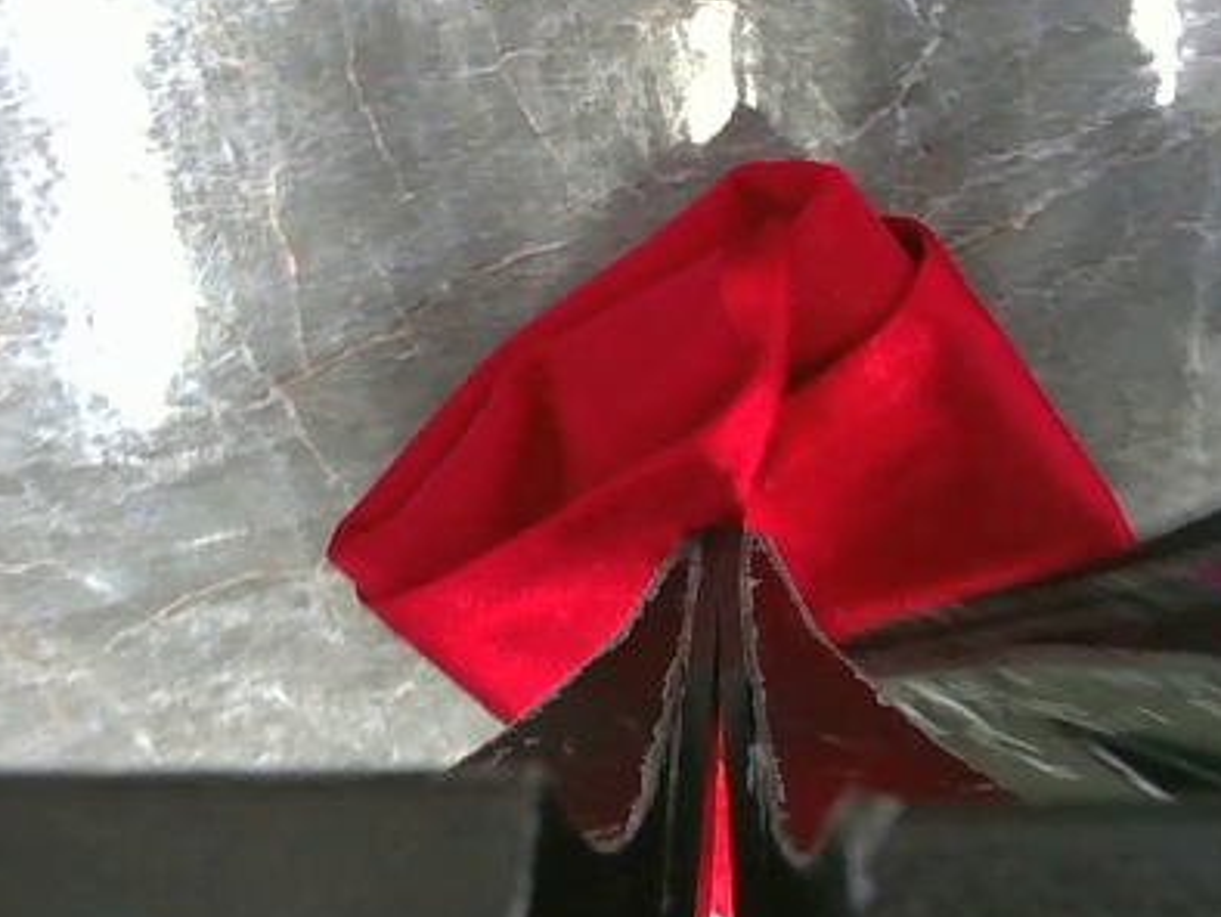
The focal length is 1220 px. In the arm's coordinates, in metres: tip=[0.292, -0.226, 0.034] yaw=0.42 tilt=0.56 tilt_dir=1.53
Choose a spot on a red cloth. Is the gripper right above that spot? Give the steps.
Red cloth: pixel (788, 364)
Going straight down, the gripper lands at: (677, 489)
Offset right in the image ≈ 0.009 m
Offset up in the image ≈ 0.023 m
Image right, in the arm's axes = (cos(yaw), sin(yaw)) = (cos(0.42), sin(0.42)) = (0.913, 0.408)
Image up, in the arm's axes = (-sin(yaw), cos(yaw)) = (-0.408, 0.913)
Move = offset right × image right + offset up × image up = 0.009 × (0.913, 0.408) + 0.023 × (-0.408, 0.913) = (-0.001, 0.025) m
Target = tip + move = (0.292, -0.226) + (-0.001, 0.025) = (0.291, -0.201) m
Length of the move = √((-0.001)² + 0.025²) = 0.025 m
Lined up (within 0.02 m)? 0.025 ≥ 0.02, so no
